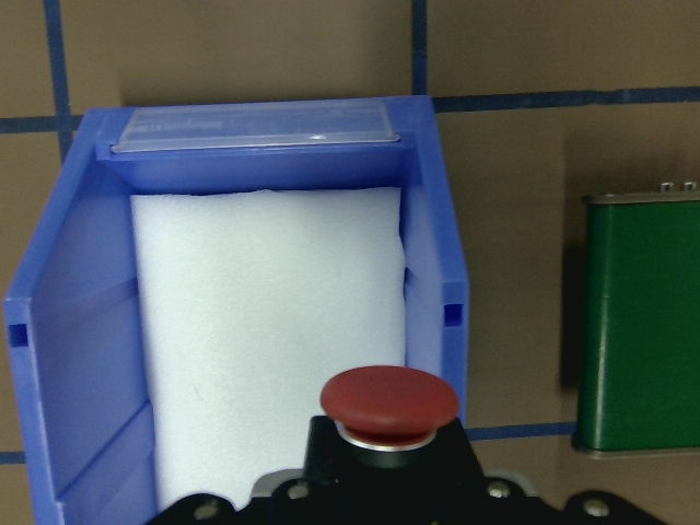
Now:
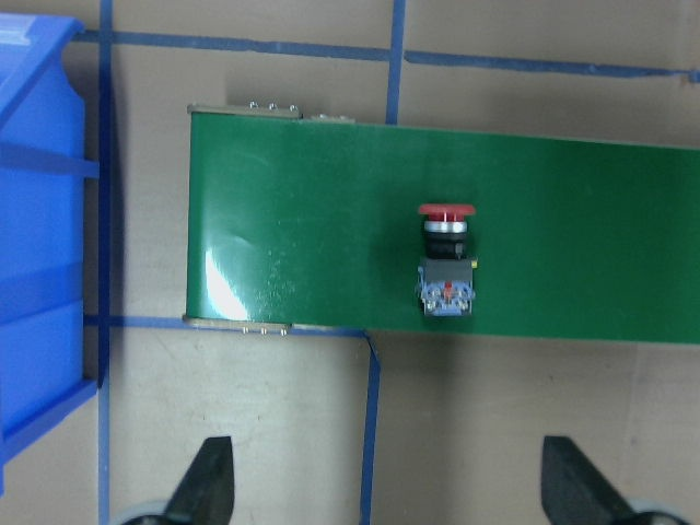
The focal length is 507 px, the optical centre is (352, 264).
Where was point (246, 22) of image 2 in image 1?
[588, 70]
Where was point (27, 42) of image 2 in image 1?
[395, 137]
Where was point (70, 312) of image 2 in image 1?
hidden
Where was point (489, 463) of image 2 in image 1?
out of view
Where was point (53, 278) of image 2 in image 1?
hidden
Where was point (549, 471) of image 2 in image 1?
on the gripper
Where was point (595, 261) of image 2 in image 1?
out of view
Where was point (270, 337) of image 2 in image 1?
hidden
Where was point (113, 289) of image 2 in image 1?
hidden
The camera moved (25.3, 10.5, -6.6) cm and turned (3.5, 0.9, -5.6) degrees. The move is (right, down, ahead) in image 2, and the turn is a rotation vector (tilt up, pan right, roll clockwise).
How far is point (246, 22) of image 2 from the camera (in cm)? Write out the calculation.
In image 1: (588, 70)
Lens distortion: small
With the camera's turn undone = (588, 70) rotated by (-3.5, -0.9, 5.6) degrees = (590, 129)
Parallax in x = 590 − 246 = 344 px
Pixels from centre = 590 − 352 = 238 px
Depth = (focal length × move right − pixels from centre × move ahead) / parallax = (507 × 25.3 − 238 × (-6.6)) / 344 = (12827.1 − (-1570.8)) / 344 = 14397.9 / 344 = 41.9 cm
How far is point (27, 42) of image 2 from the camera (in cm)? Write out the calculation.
In image 1: (395, 137)
Lens distortion: small
With the camera's turn undone = (395, 137) rotated by (-3.5, -0.9, 5.6) degrees = (397, 174)
Parallax in x = 397 − 27 = 370 px
Pixels from centre = 397 − 352 = 45 px
Depth = (focal length × move right − pixels from centre × move ahead) / parallax = (507 × 25.3 − 45 × (-6.6)) / 370 = (12827.1 − (-297)) / 370 = 13124.1 / 370 = 35.5 cm
